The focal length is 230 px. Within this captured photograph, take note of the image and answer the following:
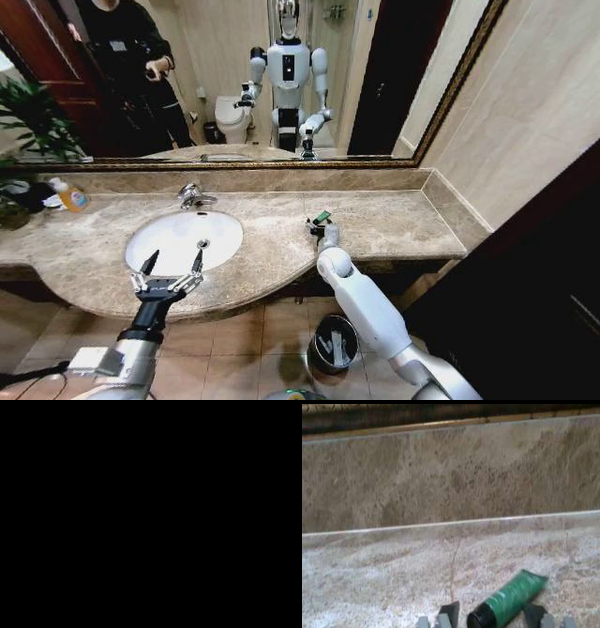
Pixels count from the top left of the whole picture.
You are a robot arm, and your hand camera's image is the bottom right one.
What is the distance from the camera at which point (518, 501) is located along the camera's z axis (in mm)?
387

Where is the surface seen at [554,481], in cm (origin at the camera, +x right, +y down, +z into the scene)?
(17.7, -4.5, 36.9)

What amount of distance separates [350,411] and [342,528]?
0.158 meters

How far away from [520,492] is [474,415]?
0.121 m

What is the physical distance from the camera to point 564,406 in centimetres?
34.1

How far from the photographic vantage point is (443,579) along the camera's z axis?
0.285 m

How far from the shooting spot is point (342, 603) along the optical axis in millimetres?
277

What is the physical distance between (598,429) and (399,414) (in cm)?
31.7

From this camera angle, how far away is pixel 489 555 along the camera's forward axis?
31.3cm

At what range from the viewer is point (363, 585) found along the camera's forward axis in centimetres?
30.0

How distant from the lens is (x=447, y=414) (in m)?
0.367

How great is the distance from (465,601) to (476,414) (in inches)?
8.86

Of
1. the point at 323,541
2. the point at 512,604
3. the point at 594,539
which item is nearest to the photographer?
the point at 512,604

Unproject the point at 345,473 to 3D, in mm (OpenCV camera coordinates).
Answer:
(-178, -53, 415)

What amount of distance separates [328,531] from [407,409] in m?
0.230

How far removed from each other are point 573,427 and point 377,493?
0.340m

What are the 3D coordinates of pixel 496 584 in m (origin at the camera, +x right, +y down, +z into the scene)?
(0.055, 0.062, 0.261)

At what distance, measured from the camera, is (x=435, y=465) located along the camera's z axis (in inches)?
15.38

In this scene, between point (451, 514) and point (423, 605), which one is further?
point (451, 514)

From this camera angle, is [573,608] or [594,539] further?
[594,539]

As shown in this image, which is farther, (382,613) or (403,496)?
(403,496)

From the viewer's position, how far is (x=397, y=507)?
418 millimetres

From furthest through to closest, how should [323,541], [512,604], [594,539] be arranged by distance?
[323,541], [594,539], [512,604]
